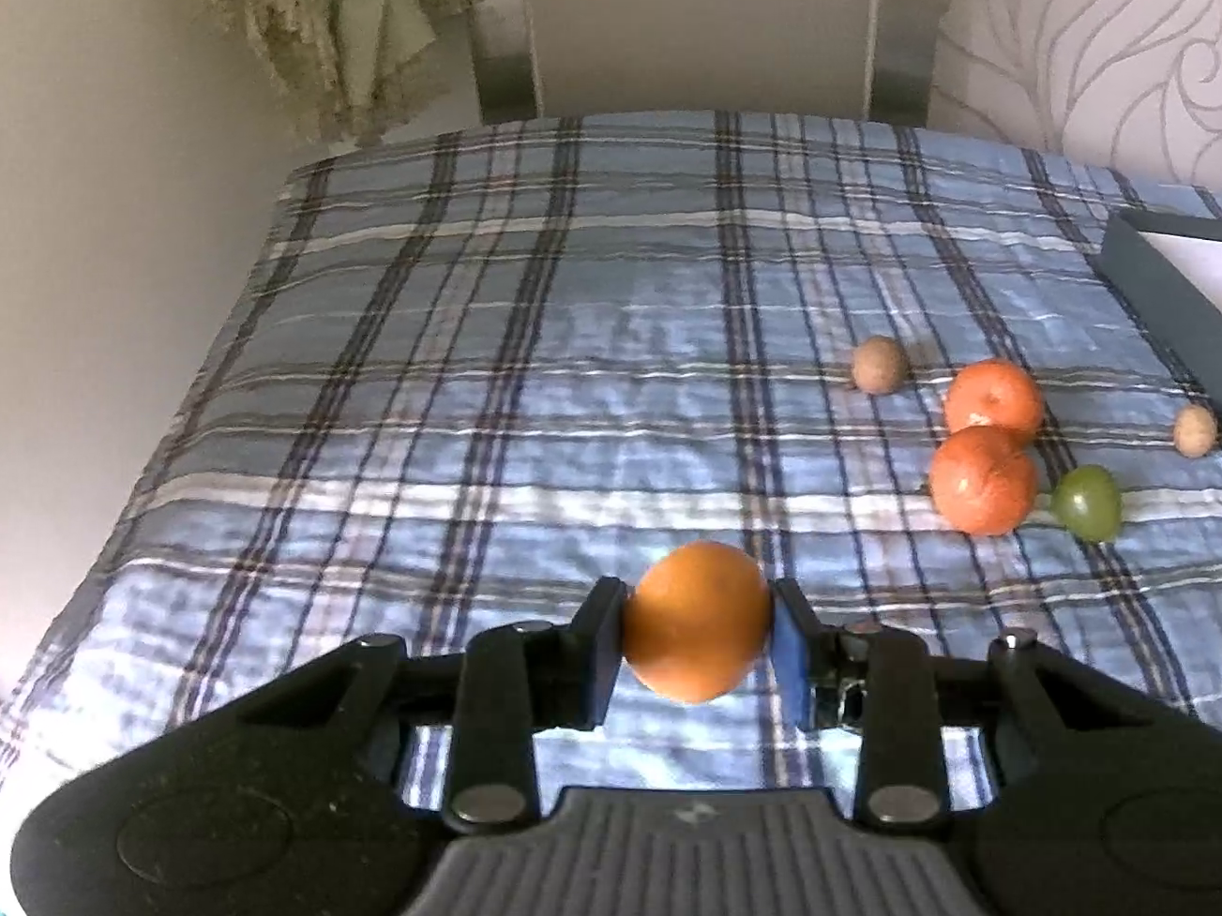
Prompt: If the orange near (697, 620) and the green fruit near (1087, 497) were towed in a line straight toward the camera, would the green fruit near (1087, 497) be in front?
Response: No

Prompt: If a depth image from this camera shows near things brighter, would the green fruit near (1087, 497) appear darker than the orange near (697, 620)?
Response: Yes

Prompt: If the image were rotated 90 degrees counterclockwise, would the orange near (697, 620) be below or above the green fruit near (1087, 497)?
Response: Below

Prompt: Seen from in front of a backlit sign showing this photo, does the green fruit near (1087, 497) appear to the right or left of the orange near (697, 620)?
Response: Right

